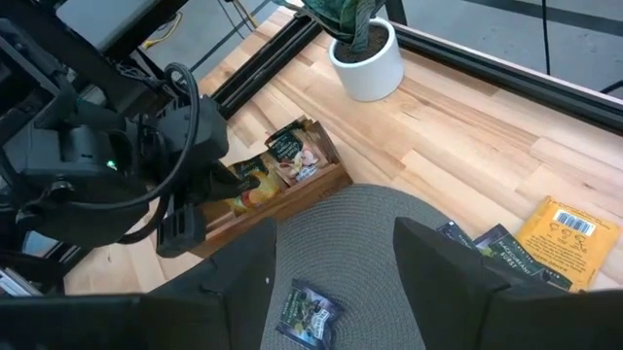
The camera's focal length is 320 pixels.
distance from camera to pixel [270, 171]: 41.9 cm
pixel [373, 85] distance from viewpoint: 45.3 cm
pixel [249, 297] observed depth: 7.0 cm
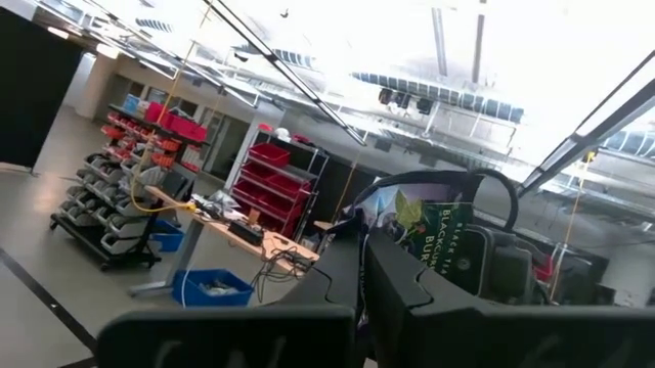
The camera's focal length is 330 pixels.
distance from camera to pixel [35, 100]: 425.4 cm
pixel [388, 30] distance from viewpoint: 381.7 cm
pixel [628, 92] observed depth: 226.0 cm
